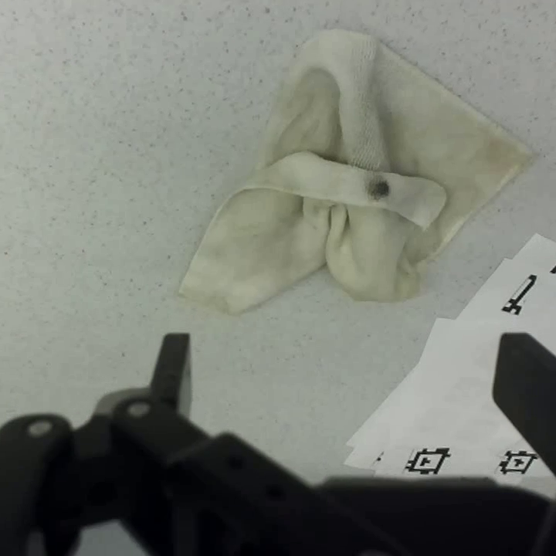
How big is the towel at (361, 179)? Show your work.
Physical size ≈ 18.7 cm
Edges: (284, 289), (433, 79)
Apparent size = √((433 − 284)² + (289 − 79)²) = 257 px
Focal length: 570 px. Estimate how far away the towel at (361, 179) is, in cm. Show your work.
Depth = focal length × physical size / apparent size = 570 × 18.7 / 257 = 41.5 cm
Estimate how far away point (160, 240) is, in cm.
43.0
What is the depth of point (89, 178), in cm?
39.6
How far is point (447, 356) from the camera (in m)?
0.525
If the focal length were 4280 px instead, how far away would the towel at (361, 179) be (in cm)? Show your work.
Depth = focal length × physical size / apparent size = 4280 × 18.7 / 257 = 311.4 cm
